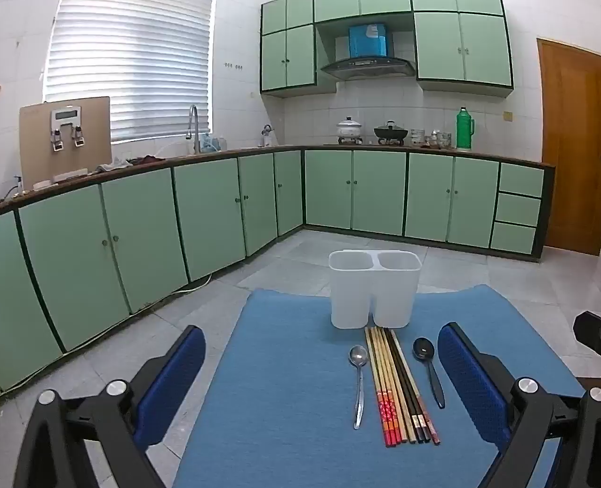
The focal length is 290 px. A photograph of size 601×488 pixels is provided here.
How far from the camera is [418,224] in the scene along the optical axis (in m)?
2.197

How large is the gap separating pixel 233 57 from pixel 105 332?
8.069 feet

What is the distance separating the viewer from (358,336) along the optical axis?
1.528ft

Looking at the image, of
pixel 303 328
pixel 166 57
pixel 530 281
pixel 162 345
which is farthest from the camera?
pixel 166 57

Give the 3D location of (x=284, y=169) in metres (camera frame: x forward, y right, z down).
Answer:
(2.328, -0.140, -0.609)

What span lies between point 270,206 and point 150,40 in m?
1.667

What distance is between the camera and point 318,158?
2.483m

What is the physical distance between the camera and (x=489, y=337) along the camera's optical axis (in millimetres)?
414

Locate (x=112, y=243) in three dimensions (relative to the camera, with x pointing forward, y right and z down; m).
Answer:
(1.178, -0.910, 0.001)

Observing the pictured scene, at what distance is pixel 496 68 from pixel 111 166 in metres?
2.631

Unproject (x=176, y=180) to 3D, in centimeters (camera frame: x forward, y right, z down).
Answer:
(145.5, -68.5, -34.3)

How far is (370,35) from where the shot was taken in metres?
2.052

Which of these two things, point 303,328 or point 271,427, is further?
point 303,328

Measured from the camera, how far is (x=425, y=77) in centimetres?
185.2

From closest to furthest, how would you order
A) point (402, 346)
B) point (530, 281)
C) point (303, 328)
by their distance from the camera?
1. point (402, 346)
2. point (303, 328)
3. point (530, 281)

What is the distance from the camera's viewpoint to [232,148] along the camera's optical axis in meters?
2.524

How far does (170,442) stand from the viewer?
27.65 inches

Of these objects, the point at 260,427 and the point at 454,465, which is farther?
the point at 260,427

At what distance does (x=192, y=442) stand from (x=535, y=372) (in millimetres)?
505

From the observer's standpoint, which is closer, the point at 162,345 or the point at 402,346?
the point at 402,346

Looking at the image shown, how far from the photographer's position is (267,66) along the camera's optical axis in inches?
99.62

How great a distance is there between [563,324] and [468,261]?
0.932m

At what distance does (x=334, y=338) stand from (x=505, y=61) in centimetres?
237.7
